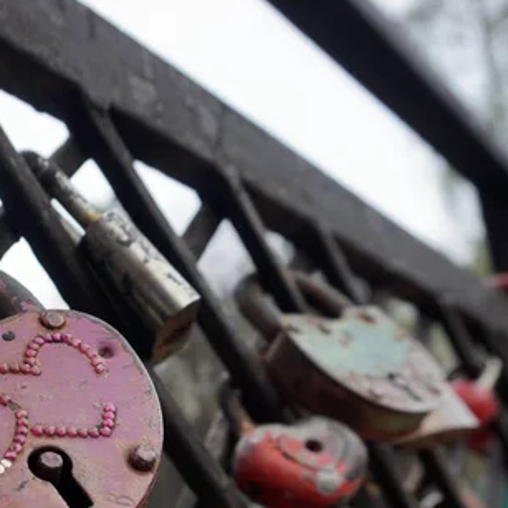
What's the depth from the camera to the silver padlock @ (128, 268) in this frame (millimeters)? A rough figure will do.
364

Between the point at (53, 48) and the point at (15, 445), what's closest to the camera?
point at (15, 445)

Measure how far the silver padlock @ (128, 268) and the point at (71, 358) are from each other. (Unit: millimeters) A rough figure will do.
55

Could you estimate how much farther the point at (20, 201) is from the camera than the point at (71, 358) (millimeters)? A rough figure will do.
60

